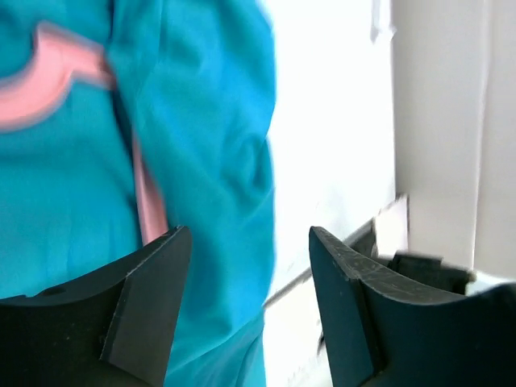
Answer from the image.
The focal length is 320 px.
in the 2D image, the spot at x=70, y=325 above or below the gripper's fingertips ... Below.
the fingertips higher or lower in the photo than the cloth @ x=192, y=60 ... Lower.
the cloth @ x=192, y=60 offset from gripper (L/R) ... Left 39mm.
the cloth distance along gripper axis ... 122mm.
